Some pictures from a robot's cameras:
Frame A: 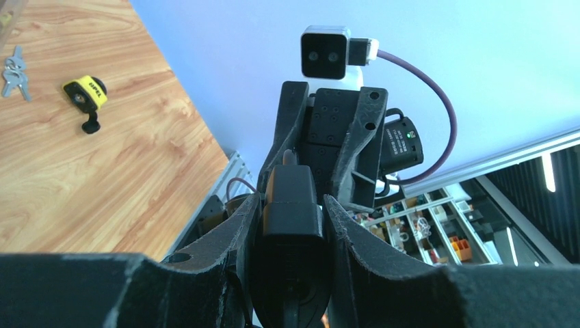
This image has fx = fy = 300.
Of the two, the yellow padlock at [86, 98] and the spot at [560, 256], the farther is the spot at [560, 256].
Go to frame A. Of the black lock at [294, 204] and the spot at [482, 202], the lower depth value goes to the black lock at [294, 204].
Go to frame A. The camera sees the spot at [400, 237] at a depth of 4.67 meters.
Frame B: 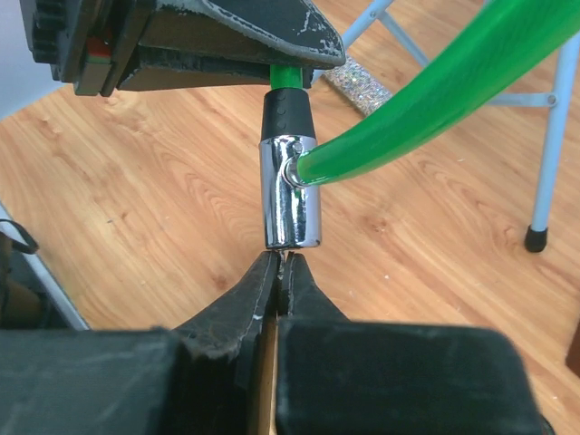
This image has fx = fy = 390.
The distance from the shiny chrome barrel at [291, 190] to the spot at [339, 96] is 0.40 meters.
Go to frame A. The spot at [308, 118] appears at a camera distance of 0.25 meters.
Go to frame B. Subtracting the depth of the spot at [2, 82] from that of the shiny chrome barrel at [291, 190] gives -0.36 meters.
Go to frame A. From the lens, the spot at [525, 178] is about 3.99 meters away.
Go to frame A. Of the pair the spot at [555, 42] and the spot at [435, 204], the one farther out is the spot at [435, 204].
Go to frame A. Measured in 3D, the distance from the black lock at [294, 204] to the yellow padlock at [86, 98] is 0.44 meters.
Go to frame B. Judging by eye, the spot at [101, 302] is 0.37 meters from the camera.
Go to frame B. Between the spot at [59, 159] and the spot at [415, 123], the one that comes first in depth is the spot at [415, 123].
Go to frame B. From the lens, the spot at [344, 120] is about 0.47 meters away.
